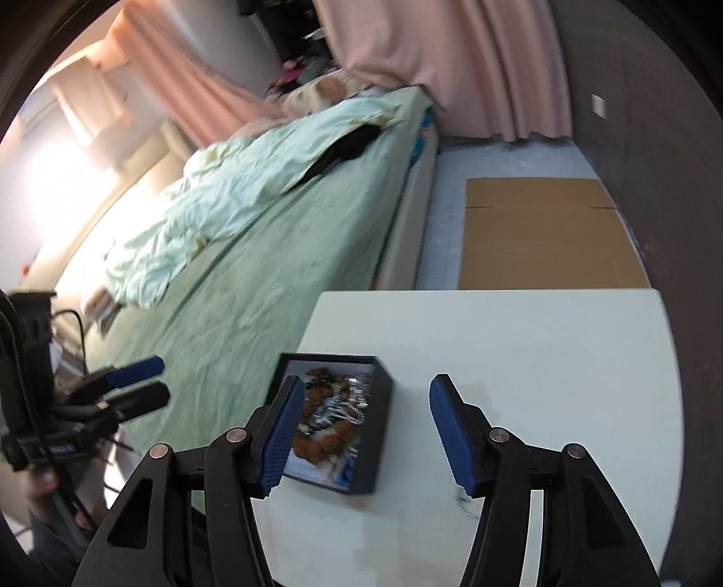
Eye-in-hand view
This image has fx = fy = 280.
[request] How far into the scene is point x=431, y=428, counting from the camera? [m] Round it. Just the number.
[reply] 0.23
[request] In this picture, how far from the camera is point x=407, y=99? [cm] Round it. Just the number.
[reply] 92
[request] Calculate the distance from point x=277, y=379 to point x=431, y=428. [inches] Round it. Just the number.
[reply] 6
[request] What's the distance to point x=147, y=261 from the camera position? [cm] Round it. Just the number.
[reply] 78
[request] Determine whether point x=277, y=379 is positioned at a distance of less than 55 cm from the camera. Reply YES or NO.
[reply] YES.
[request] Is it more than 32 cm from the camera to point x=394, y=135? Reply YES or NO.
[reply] YES.
